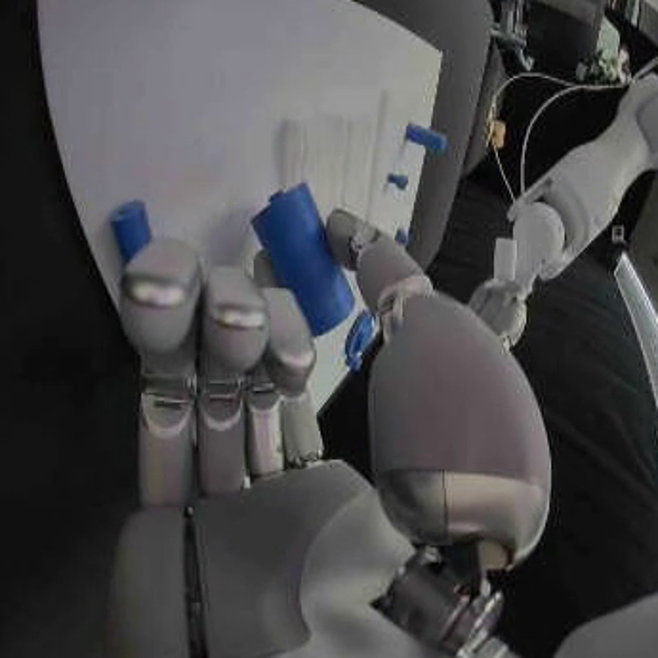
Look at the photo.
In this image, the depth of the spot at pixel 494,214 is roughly 183.9 cm.
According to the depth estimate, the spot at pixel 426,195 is 41.4 cm from the camera.
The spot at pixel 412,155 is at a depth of 28.3 cm.
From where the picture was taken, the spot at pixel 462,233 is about 157.8 cm away.
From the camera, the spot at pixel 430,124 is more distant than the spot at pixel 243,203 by 15.8 cm.
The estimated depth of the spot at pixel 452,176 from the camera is 53.4 cm.
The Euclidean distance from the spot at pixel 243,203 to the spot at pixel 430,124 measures 29.6 cm.
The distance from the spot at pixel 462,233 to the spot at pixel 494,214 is 62.1 cm.
